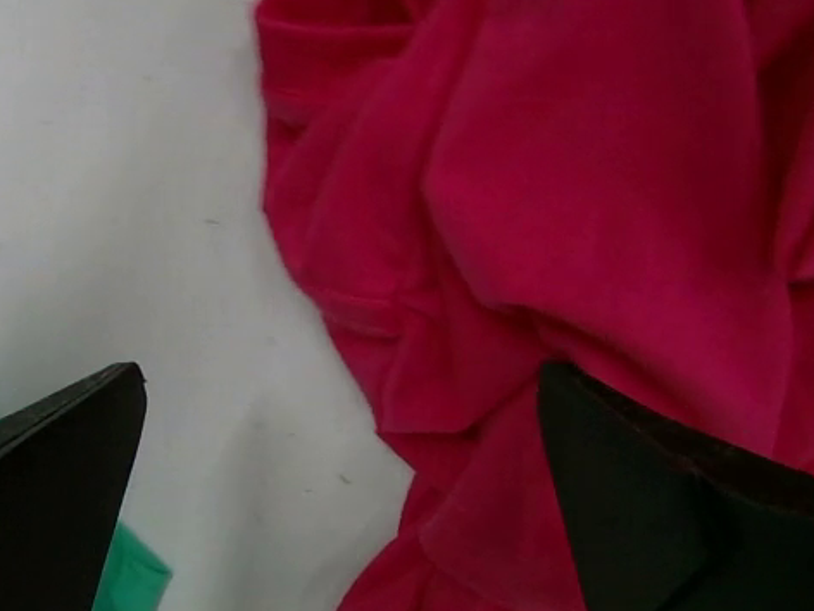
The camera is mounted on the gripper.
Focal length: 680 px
(1) Would the left arm have the shorter reach to the red fabric at (588, 121), if arms stood at the photo's left and right edges? Return JSON.
Solution: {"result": "no"}
(2) If the image centre were the origin and the x-axis pointed right, would the red fabric at (588, 121)'s x value be positive or negative? Return JSON.
Solution: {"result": "positive"}
